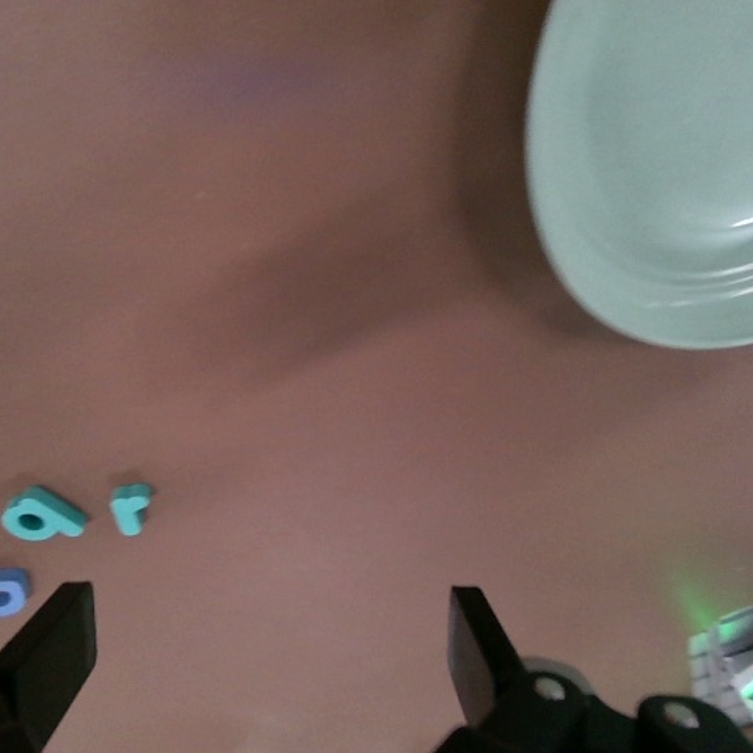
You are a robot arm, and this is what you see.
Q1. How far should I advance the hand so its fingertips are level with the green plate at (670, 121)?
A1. Around 56 mm forward.

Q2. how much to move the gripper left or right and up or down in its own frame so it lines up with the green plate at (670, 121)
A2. Shift 132 mm right and 142 mm up.

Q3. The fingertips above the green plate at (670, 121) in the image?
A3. No.

